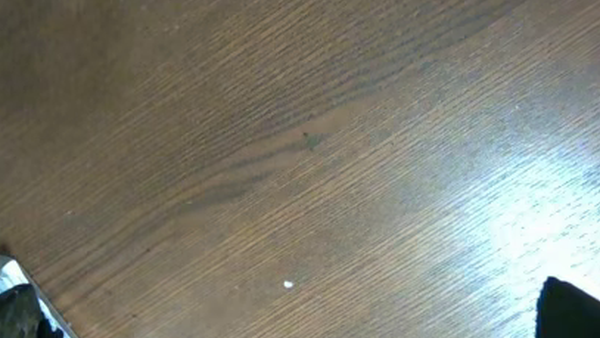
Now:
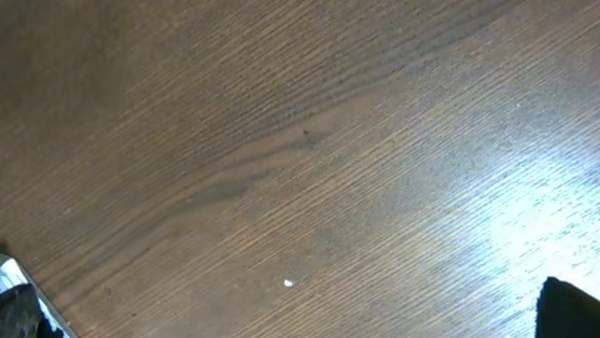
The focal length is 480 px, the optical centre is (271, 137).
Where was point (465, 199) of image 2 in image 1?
[464, 201]
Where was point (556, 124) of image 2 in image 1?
[555, 126]
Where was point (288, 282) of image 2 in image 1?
[287, 283]
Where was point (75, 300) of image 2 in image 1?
[77, 301]
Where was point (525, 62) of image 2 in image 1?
[524, 64]
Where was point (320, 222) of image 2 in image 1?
[320, 223]
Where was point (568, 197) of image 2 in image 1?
[566, 198]
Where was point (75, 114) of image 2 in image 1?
[76, 116]
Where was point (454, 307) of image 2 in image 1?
[453, 308]
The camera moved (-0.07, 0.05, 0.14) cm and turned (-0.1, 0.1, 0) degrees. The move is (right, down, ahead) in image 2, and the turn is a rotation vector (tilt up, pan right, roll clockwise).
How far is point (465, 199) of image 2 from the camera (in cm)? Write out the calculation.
Same point in image 1: (464, 201)
Lens distortion: small
With the camera's turn undone = (464, 201) rotated by (0.1, -0.1, 0) degrees = (463, 200)
Parallax in x = 463 - 465 = -2 px, too small to triangulate
Depth by eye: about 26.8 cm
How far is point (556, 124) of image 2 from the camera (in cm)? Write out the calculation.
Same point in image 1: (555, 126)
Lens distortion: small
With the camera's turn undone = (555, 126) rotated by (0.1, -0.1, 0) degrees = (554, 125)
Parallax in x = 554 - 556 = -2 px, too small to triangulate
Depth by eye: about 26.3 cm
